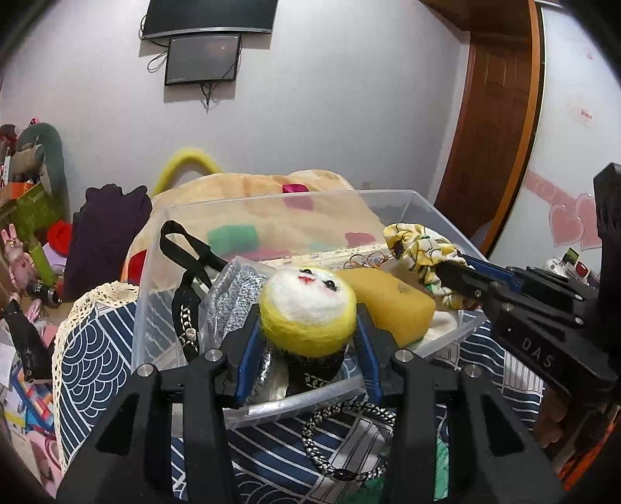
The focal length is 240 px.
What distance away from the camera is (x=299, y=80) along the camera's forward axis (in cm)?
116.3

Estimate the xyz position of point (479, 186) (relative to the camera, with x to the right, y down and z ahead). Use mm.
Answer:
(1424, -547, 1599)

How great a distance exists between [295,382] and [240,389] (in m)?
0.061

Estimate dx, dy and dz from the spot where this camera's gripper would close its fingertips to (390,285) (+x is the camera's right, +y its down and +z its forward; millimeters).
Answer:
(50, -13, 13)

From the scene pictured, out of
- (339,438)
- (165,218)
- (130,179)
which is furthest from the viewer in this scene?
(130,179)

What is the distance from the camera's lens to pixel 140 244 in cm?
45.2

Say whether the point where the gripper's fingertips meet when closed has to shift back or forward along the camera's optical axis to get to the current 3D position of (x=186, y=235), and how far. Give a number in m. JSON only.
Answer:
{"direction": "forward", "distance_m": 0.023}

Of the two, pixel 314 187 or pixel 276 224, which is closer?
pixel 276 224

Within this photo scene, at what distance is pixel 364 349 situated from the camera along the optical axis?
0.284ft

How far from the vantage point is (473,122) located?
4.911ft

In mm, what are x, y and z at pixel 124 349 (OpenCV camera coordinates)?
(-152, 80, 137)

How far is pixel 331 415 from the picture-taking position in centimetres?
13.4

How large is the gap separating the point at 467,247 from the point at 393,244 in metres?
0.081

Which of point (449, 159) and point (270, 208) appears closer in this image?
point (270, 208)

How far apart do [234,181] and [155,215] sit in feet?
0.818

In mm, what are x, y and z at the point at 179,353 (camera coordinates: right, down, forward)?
(-84, 66, 126)

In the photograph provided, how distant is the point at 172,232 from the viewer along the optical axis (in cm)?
14.8

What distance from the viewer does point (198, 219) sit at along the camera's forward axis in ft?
0.582

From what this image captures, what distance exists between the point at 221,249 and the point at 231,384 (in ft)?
0.490

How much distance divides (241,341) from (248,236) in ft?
0.429

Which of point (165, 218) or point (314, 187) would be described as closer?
point (165, 218)

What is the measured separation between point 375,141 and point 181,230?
1748mm

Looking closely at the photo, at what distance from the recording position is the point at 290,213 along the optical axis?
208 millimetres

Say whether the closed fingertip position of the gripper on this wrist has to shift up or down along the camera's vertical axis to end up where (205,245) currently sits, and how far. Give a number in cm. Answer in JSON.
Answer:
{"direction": "up", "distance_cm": 3.9}

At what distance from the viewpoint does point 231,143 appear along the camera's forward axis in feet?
4.128

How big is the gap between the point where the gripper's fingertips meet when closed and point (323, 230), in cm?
11.6

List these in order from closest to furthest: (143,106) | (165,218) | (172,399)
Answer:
1. (172,399)
2. (165,218)
3. (143,106)
